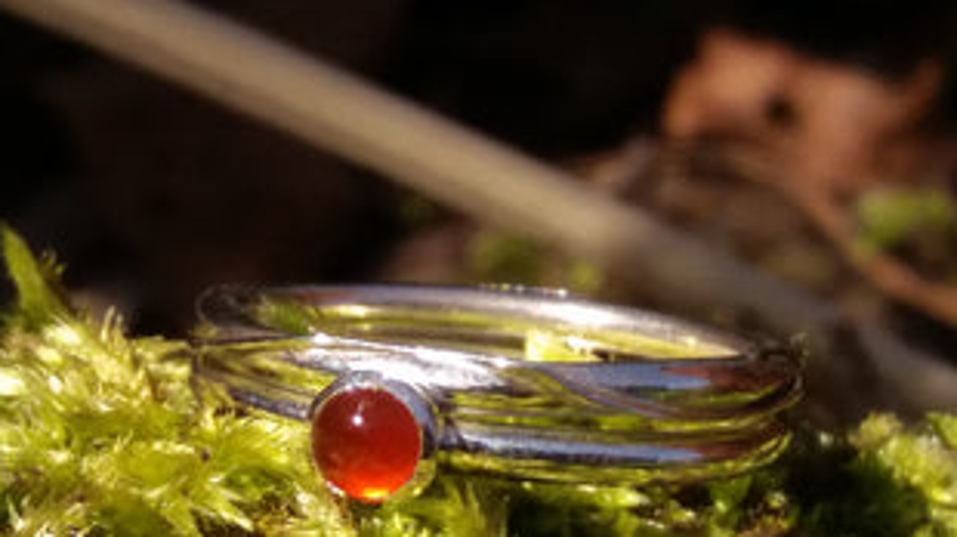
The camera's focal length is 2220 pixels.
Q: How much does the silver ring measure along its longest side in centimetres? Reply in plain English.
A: A ruler laid along the silver ring would read about 2.0 cm.
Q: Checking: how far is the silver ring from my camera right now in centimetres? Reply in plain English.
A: The silver ring sits 7.5 cm from the camera.
